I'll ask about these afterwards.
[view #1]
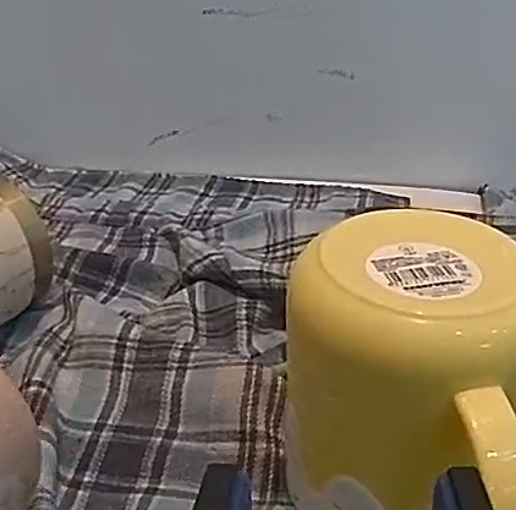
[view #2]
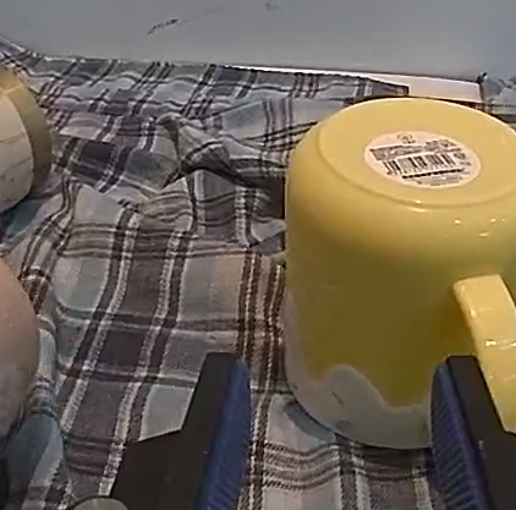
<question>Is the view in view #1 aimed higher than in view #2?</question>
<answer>yes</answer>
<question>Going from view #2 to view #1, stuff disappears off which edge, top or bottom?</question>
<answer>bottom</answer>
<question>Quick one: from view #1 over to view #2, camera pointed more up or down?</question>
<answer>down</answer>
